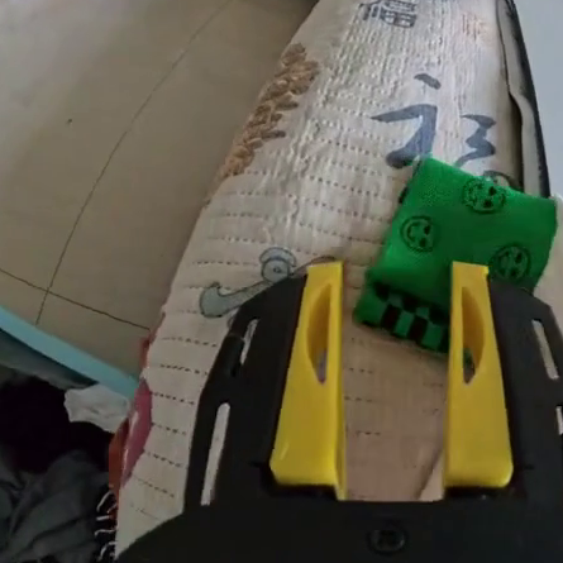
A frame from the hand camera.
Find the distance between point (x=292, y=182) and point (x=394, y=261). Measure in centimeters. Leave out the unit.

7

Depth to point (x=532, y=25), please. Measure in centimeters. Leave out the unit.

26

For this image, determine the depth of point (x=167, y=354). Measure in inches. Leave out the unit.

6

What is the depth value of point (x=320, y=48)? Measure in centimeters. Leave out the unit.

22

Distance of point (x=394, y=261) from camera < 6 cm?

No.

